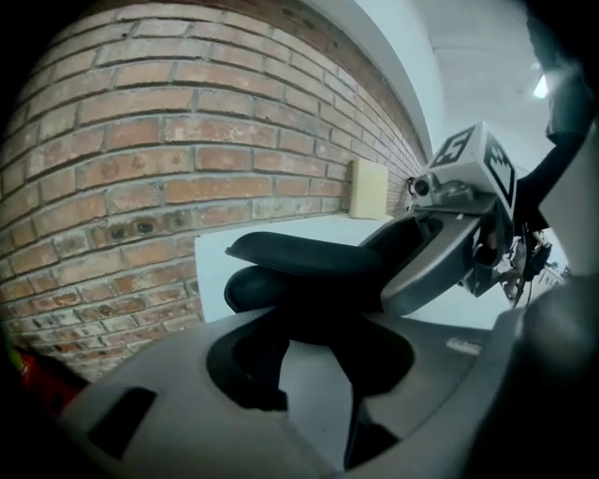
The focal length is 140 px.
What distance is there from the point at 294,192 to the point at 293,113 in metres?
0.207

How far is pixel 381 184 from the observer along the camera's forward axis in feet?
1.654

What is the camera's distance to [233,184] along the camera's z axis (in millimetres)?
277

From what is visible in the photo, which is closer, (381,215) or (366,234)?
(366,234)

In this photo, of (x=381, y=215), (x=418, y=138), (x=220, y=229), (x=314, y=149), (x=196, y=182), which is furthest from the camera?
(x=418, y=138)

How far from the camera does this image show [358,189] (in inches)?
18.93

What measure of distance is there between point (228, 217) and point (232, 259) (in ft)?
0.414

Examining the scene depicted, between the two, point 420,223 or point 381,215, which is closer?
point 420,223

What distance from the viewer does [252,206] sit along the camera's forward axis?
0.323 meters

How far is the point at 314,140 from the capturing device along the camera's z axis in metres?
0.355

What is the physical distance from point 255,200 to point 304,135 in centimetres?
22.1

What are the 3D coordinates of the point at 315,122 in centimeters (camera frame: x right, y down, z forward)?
(3.7, -32.6, 33.1)

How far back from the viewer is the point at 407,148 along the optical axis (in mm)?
839

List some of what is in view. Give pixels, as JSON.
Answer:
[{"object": "case", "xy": [309, 257]}]

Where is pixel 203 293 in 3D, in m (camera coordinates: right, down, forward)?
(-0.120, 0.068, 0.145)

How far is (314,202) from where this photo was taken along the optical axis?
44.8cm

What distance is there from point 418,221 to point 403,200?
1.381 m

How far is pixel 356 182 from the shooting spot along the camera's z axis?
0.481 meters
